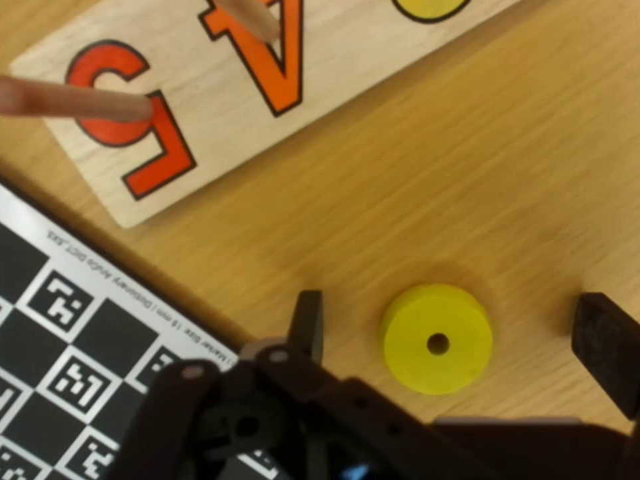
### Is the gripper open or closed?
The gripper is open.

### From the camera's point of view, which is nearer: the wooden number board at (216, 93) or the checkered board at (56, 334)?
The wooden number board

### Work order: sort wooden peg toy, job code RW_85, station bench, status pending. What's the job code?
The job code is RW_85.

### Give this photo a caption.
A yellow disc with a central hole sits between dark gripper fingers on a wooden surface, near a numbered peg board.

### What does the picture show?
It shows a robot gripper over a wooden surface with a yellow disc, a wooden board with numbers and pegs, and a black and white marker board.

